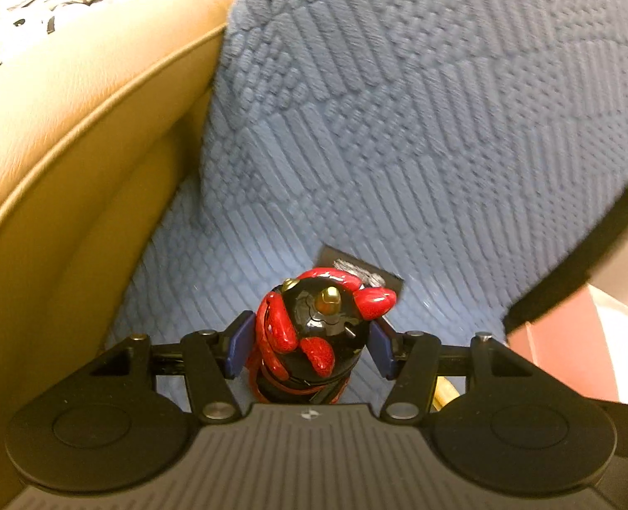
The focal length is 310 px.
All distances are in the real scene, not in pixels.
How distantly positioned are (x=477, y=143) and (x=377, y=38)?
0.105 m

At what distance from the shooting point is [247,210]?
0.816ft

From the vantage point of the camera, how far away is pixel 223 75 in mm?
184

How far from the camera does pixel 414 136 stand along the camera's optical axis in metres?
0.203

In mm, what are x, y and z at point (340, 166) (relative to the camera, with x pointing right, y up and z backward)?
(20, 65, -225)

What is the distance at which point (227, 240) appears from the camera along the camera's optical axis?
0.257m

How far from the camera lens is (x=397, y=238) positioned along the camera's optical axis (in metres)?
0.267

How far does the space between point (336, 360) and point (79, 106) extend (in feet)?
0.508

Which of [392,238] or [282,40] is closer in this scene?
[282,40]

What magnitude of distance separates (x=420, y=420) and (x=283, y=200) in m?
0.206

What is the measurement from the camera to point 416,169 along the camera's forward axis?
221mm

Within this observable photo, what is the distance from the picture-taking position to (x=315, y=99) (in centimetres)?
19.2

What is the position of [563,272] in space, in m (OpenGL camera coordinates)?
(0.273, -0.021, -0.261)

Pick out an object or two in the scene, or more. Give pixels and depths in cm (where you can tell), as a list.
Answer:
- blue textured cover (396, 131): 20.3 cm
- tan leather sofa (63, 172)
- black USB stick (362, 272)

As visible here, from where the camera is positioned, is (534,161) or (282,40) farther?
(534,161)

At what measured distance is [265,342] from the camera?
0.425 ft

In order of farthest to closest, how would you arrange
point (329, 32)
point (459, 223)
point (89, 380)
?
point (459, 223), point (329, 32), point (89, 380)

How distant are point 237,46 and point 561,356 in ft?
1.311
